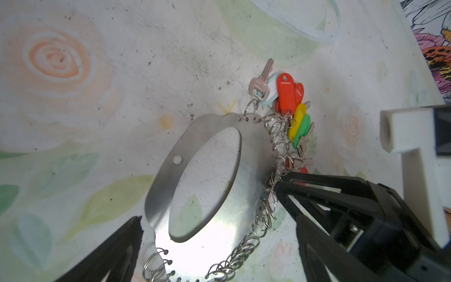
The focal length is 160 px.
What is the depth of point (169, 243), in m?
0.142
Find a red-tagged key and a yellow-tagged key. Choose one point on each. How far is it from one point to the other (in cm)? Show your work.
Red-tagged key: pixel (285, 82), depth ≈ 19.2 cm
Yellow-tagged key: pixel (301, 110), depth ≈ 20.3 cm
Difference in the image plane ≈ 3.8 cm
Depth difference = 20.3 − 19.2 = 1.1 cm
Straight-line distance = √(difference in the image plane² + depth difference²) = √(3.8² + 1.1²) = 4.0 cm
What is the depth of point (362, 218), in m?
0.122
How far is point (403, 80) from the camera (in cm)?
36.4
